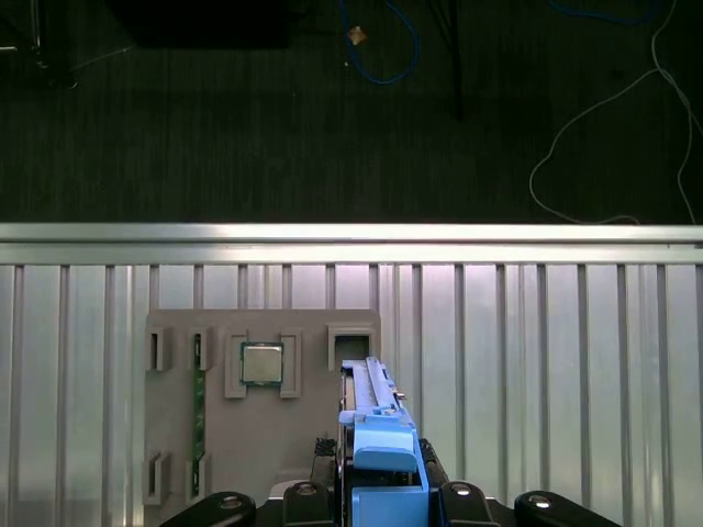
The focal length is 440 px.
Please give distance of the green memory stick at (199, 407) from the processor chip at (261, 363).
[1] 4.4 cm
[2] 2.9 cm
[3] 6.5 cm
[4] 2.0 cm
3
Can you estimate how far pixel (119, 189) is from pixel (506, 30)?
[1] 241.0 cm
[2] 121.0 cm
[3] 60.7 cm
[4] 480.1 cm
2
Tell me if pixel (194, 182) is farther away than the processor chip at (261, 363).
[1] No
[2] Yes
2
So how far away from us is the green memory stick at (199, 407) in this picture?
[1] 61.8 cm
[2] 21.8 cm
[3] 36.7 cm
3
